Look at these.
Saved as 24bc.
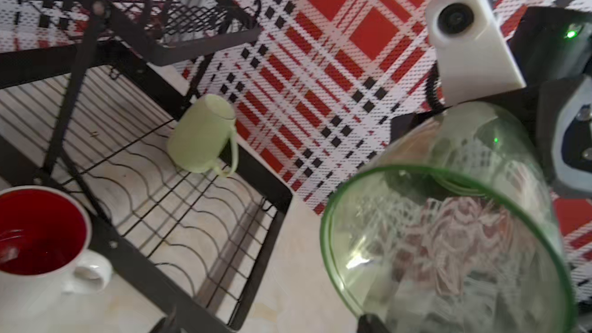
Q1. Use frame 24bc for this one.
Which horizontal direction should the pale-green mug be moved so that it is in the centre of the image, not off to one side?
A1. right

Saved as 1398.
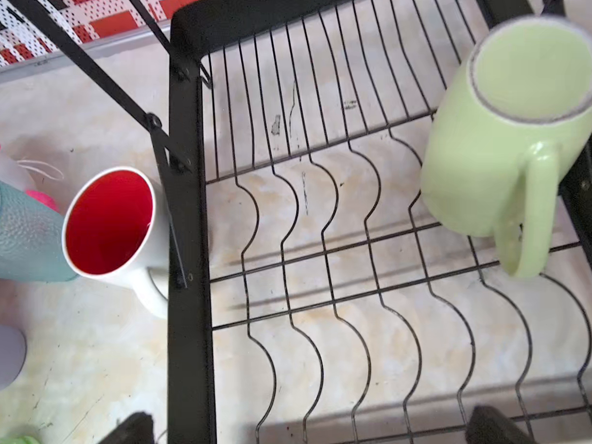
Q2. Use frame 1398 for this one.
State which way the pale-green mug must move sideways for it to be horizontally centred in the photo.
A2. left

